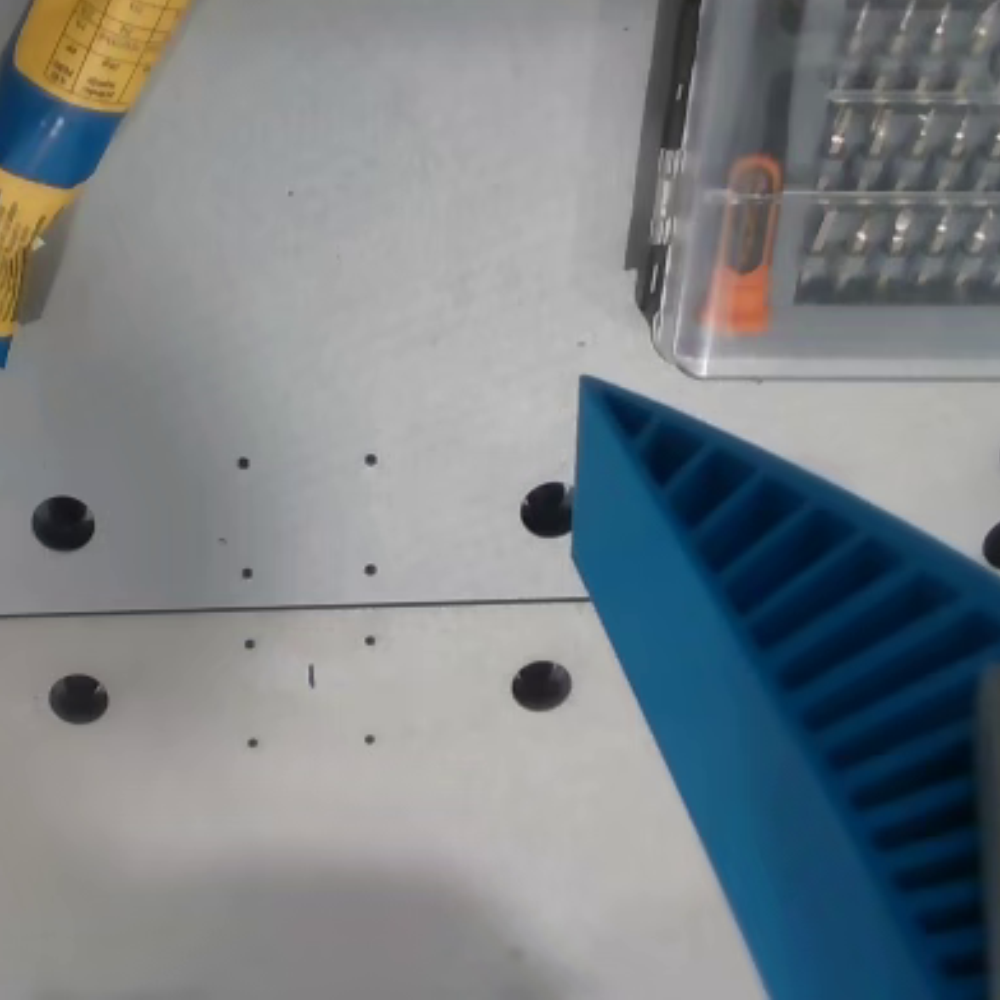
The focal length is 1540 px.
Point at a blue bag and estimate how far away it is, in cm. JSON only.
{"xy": [82, 67], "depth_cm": 35.4}
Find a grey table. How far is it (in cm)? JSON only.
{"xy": [427, 210], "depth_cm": 40.8}
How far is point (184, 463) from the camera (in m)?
0.44
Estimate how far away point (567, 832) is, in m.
0.50
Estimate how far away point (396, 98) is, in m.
0.40
